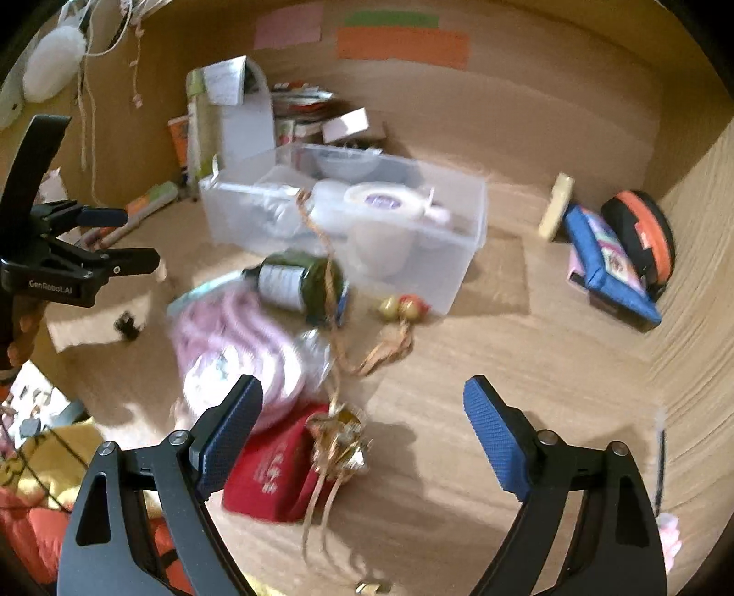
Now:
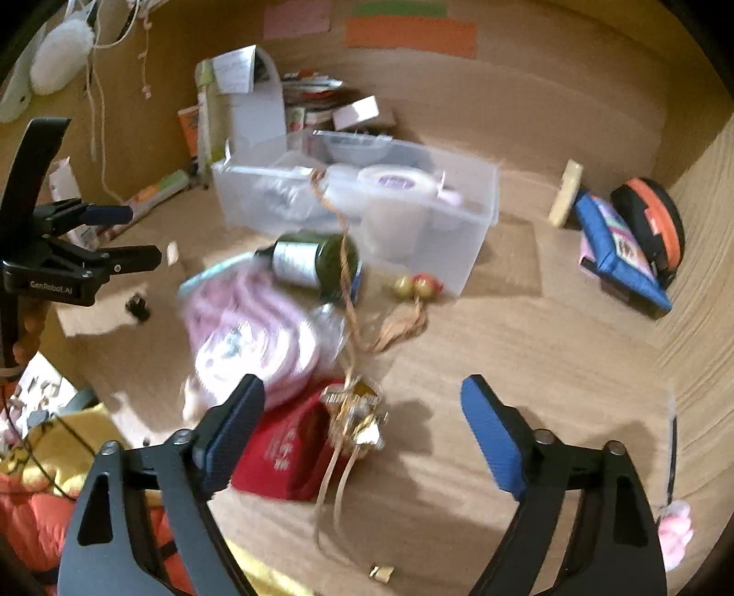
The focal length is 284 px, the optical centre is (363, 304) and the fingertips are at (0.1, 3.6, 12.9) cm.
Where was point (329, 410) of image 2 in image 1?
[315, 436]
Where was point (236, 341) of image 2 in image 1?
[223, 367]
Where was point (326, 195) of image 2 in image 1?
[312, 215]
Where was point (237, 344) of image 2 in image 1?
[224, 369]
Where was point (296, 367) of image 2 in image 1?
[282, 393]
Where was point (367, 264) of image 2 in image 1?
[353, 284]
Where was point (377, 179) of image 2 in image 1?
[364, 198]
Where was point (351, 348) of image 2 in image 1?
[336, 371]
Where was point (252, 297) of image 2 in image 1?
[238, 320]
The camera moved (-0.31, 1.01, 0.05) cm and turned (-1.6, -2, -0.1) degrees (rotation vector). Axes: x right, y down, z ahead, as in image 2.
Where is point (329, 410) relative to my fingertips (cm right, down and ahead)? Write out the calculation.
Match in image 1: (315, 436)
Lens distortion: too large to triangulate
Depth ≈ 13.0 cm
Right of the camera ≈ -1.6 cm
Down from the camera ≈ 5.2 cm
Offset = (right, down, depth) − fingertips = (-1.6, 5.2, 13.0) − (0.1, 3.6, 12.9) = (-1.7, 1.6, 0.1) cm
Between the fingers? maybe
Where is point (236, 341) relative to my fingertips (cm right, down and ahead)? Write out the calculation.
Match in image 1: (223, 367)
Lens distortion: too large to triangulate
Depth ≈ 15.1 cm
Right of the camera ≈ -7.3 cm
Down from the camera ≈ 2.2 cm
Offset = (right, down, depth) − fingertips = (-7.3, 2.2, 15.1) − (0.1, 3.6, 12.9) = (-7.4, -1.4, 2.2) cm
Between the fingers? no
